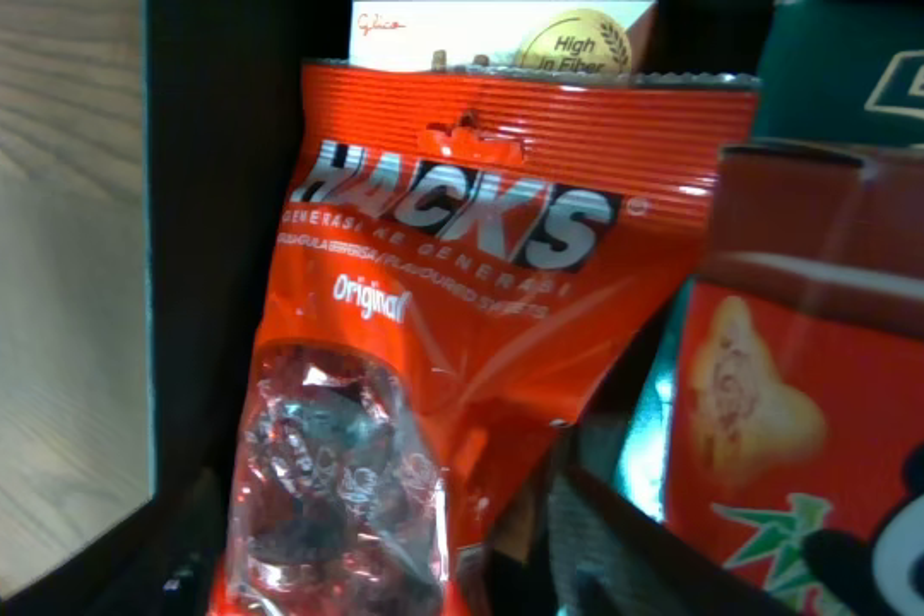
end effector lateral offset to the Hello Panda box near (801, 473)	5 cm to the right
